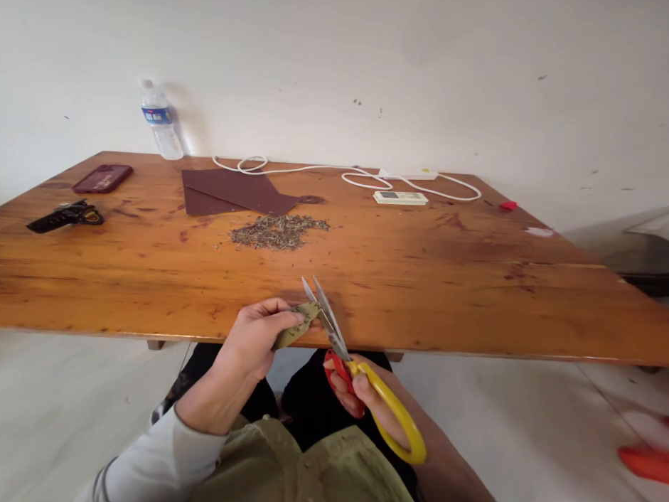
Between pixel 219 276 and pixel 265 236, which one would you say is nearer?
pixel 219 276

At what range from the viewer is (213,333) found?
9.96 inches

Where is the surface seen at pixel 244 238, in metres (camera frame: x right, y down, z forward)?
(-0.166, -0.030, 0.387)

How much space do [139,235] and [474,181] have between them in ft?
2.946

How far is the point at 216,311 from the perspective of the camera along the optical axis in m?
0.274

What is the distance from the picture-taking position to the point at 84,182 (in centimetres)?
39.5

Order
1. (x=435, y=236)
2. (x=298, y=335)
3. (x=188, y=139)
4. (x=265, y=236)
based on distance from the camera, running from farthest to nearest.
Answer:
(x=188, y=139) > (x=435, y=236) > (x=265, y=236) > (x=298, y=335)

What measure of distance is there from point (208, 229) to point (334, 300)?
287mm

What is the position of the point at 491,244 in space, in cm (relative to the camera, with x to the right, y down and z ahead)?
(30.4, -1.7, 53.5)

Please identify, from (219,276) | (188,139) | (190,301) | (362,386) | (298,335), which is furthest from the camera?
(188,139)

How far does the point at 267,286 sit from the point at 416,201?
45.6 cm

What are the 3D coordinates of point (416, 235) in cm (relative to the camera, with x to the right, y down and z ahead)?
(15.9, -4.2, 50.6)

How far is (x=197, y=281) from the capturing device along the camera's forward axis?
298 mm

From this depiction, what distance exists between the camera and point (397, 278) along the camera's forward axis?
0.401 metres

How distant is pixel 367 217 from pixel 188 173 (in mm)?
483

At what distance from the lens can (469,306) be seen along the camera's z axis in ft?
1.283

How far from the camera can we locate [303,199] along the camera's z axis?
52.9 cm

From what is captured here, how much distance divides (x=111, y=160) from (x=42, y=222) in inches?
14.84

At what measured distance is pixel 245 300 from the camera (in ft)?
0.978

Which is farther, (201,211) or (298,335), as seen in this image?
(201,211)

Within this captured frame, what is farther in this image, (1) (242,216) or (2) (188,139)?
(2) (188,139)

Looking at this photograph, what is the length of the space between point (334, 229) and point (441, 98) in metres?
0.556

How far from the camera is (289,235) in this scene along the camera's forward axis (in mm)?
419
